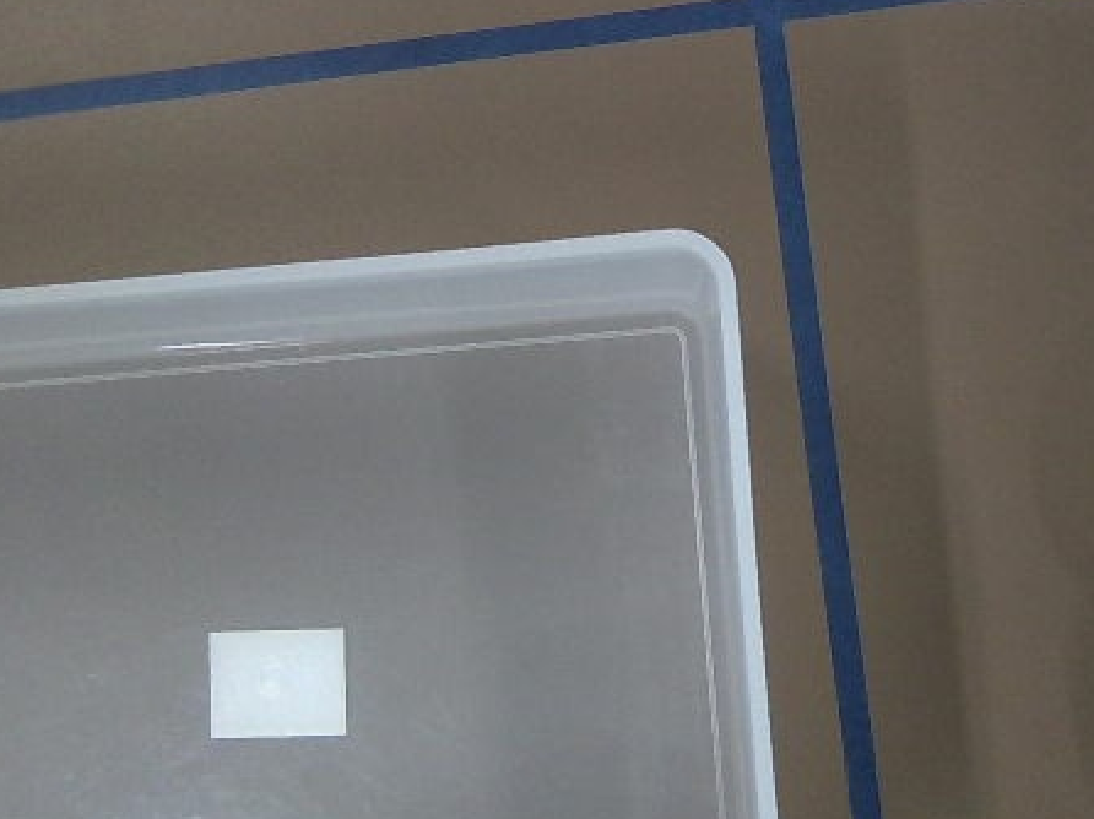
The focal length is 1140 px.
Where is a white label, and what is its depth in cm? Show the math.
Pixel: (278, 685)
Edge pixels: (209, 686), (344, 683)
Size in pixels = √((344 − 209)² + (686 − 683)²) = 135 px
True size ≈ 4.5 cm
Depth = focal length × true size ÷ size in pixels = 1140 × 4.5 ÷ 135 = 38.0 cm
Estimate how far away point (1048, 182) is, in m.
0.378
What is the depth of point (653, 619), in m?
0.374
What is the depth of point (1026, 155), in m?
0.379
